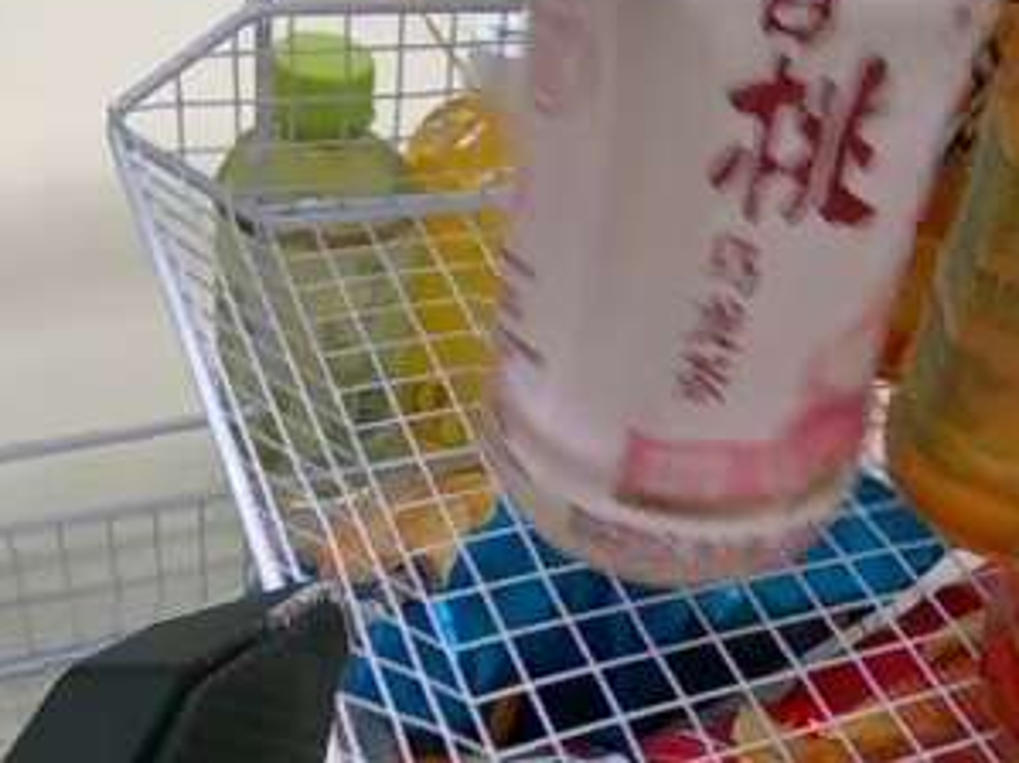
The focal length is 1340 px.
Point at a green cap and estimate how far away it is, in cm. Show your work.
Location: (325, 76)
Edges: (274, 86), (373, 86)
Apparent span = 373 − 274 = 99 px
Real span ≈ 2.6 cm
Depth = focal length × real span / apparent span = 1340 × 2.6 / 99 = 35.2 cm
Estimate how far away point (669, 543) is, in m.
0.204
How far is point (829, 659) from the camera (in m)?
0.342
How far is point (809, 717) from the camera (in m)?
0.332
